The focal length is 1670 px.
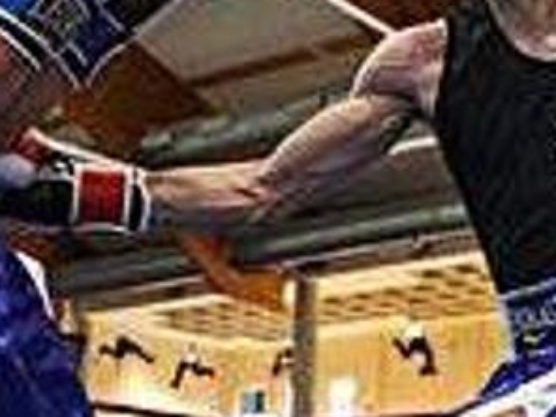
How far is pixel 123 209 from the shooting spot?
208cm

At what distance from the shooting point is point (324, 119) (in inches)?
91.2

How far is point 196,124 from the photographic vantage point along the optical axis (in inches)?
500

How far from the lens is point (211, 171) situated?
231 cm

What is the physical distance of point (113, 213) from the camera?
2.07 m

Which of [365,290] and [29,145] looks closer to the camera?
[29,145]

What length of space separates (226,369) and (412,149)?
401 inches

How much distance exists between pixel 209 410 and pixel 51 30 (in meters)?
20.3

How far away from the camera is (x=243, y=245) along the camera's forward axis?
14.3 meters

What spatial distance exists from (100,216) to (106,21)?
1.18 feet

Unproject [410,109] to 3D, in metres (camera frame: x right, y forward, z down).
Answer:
(0.18, 2.31, -0.14)

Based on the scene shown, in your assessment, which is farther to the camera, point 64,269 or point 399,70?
point 64,269

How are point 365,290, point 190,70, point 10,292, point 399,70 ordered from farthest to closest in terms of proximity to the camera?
point 365,290
point 190,70
point 399,70
point 10,292

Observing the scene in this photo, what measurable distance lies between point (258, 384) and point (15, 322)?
20.2 metres

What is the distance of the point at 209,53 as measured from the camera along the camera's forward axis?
12944 millimetres

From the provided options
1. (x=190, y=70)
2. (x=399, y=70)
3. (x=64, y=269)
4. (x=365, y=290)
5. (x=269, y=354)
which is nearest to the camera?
(x=399, y=70)

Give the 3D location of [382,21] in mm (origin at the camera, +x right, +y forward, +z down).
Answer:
(695, 11090, -1245)

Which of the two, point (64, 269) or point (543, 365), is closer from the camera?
point (543, 365)

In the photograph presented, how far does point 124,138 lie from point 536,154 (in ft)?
36.5

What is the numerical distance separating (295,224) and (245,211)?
11689 mm

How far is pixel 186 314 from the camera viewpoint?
65.9 ft

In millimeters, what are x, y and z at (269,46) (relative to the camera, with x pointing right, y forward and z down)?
(-62, 12655, -1231)

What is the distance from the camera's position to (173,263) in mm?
14656
